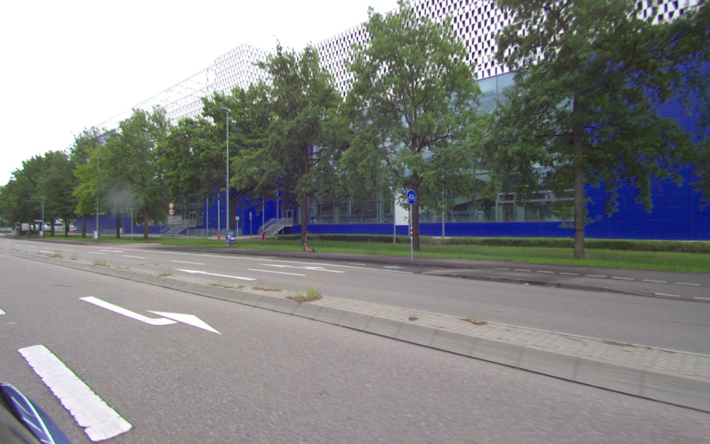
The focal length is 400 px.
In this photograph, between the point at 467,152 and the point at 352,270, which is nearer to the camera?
the point at 352,270

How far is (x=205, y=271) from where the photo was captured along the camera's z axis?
14047 millimetres

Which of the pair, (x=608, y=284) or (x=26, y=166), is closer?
(x=608, y=284)

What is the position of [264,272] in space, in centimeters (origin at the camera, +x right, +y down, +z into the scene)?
(-305, 167, 1364)

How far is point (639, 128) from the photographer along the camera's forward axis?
16707 millimetres

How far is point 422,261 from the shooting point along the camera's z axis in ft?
56.0

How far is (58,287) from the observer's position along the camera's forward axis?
10013mm

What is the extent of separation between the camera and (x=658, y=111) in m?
15.3

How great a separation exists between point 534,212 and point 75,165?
71.7m

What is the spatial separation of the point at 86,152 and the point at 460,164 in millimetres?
55083

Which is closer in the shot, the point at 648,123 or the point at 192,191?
the point at 648,123

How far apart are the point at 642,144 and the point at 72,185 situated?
71.9m

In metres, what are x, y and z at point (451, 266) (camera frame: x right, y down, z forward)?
(3.64, 1.64, 15.18)

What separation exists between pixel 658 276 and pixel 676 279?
62 centimetres

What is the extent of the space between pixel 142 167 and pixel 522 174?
46.8 metres

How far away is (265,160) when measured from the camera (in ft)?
91.9

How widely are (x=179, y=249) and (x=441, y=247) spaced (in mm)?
20783

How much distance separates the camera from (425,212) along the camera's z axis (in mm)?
27544

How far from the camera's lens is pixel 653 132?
15042mm

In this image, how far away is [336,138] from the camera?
1060 inches

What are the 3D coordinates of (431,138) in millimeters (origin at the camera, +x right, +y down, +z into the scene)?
(4989, -5278, 26146)

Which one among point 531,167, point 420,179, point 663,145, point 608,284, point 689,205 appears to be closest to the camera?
point 608,284

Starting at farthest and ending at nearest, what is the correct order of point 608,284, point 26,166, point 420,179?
point 26,166
point 420,179
point 608,284
